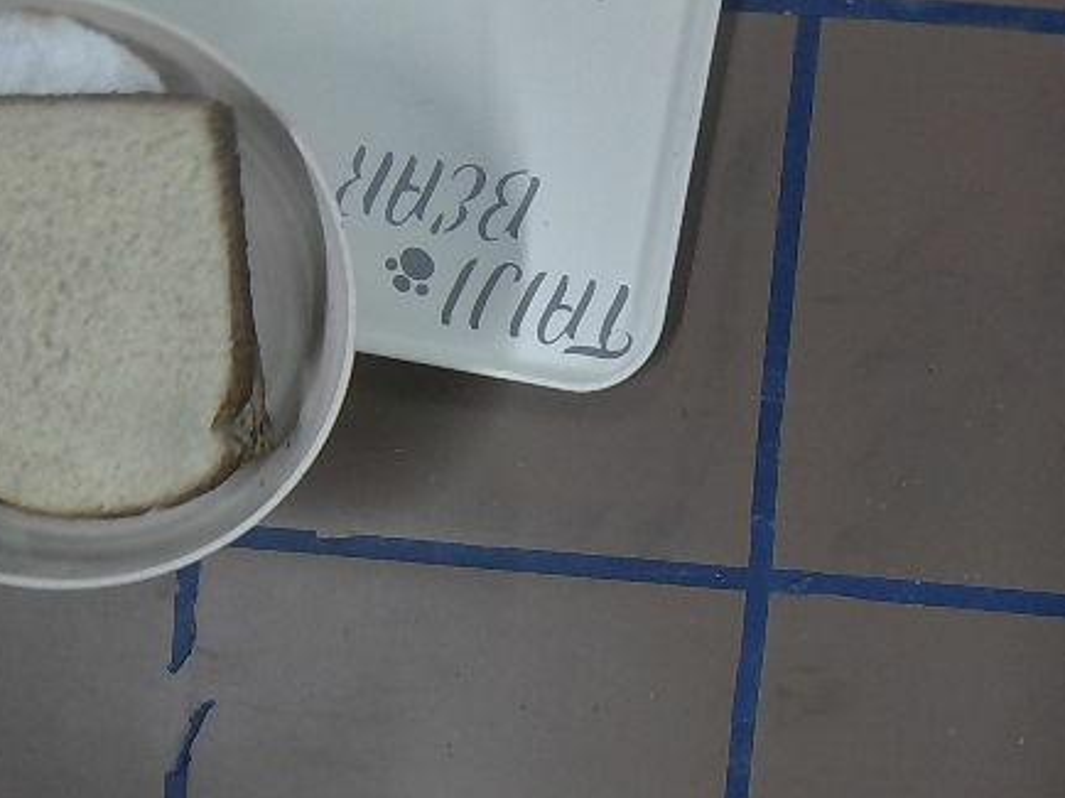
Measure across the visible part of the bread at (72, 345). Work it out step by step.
Actual size: about 14.1 cm
Edge pixels: (44, 96), (92, 513)
Size in pixels = sqrt((92 - 44)^2 + (513 - 96)^2) = 420 px
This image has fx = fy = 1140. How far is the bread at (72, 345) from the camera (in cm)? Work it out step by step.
Depth = focal length * actual size / size in pixels = 1140 * 14.1 / 420 = 38.3 cm
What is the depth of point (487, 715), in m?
0.495
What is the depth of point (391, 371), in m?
0.486
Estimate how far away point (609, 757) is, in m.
0.495
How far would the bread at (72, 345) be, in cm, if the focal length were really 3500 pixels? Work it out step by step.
Depth = focal length * actual size / size in pixels = 3500 * 14.1 / 420 = 117.5 cm
